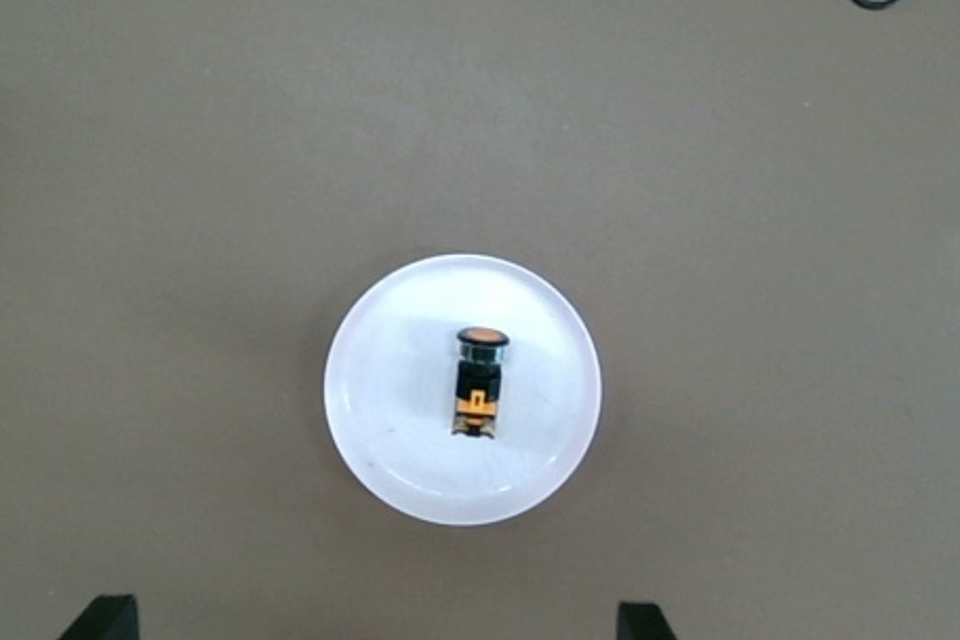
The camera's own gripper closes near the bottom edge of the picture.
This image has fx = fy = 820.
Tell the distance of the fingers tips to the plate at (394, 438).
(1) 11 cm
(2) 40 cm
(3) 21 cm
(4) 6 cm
(2)
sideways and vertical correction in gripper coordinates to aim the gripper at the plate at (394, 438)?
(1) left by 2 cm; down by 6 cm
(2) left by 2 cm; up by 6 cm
(1)
